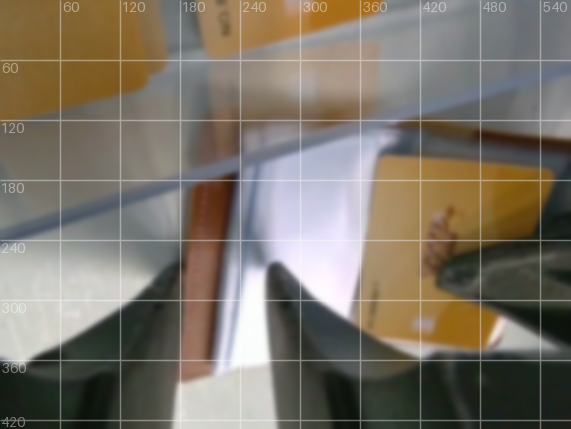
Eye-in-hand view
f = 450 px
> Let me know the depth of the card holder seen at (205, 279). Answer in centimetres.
15.1
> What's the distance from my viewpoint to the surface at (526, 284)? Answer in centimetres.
16.6
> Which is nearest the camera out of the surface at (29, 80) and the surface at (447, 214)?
surface at (29, 80)
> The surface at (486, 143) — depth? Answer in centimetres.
15.8
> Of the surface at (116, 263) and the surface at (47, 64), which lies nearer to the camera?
surface at (47, 64)
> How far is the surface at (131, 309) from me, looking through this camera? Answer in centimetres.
9.9
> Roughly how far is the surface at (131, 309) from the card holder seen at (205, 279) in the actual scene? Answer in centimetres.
5.3
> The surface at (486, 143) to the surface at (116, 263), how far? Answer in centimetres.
12.7
